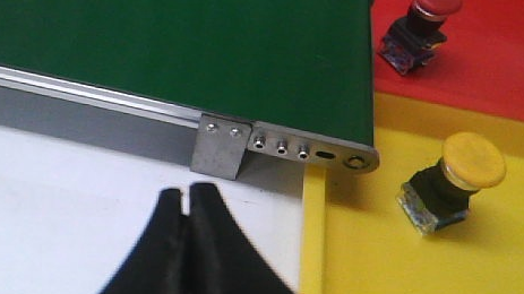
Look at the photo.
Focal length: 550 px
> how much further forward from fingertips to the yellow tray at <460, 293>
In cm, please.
18.5 centimeters.
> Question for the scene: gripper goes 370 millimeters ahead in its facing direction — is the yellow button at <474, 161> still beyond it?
No.
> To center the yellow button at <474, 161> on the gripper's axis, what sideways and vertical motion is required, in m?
Right: 0.175 meters / down: 0.095 meters.
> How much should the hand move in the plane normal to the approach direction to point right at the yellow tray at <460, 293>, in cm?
Right: 17.4 centimeters / down: 18.3 centimeters.
